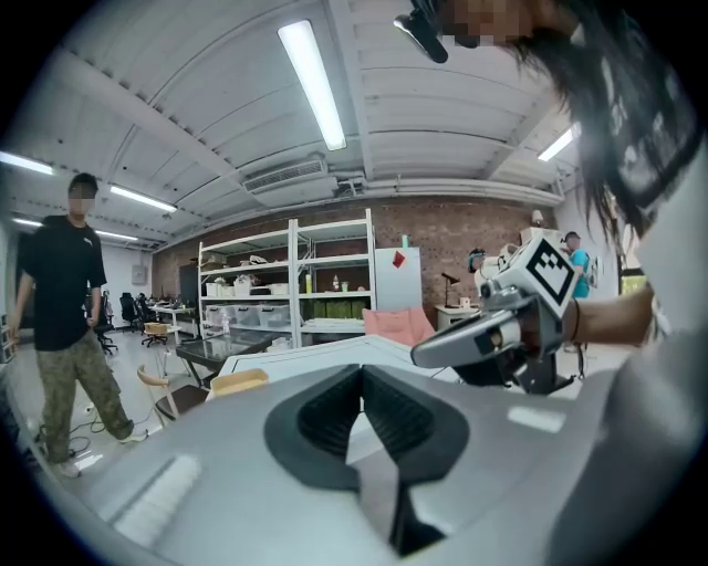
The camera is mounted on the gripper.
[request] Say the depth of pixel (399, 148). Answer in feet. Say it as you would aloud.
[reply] Six feet
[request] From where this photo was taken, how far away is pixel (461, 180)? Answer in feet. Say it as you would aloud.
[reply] Seven feet
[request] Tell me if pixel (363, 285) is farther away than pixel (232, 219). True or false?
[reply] False
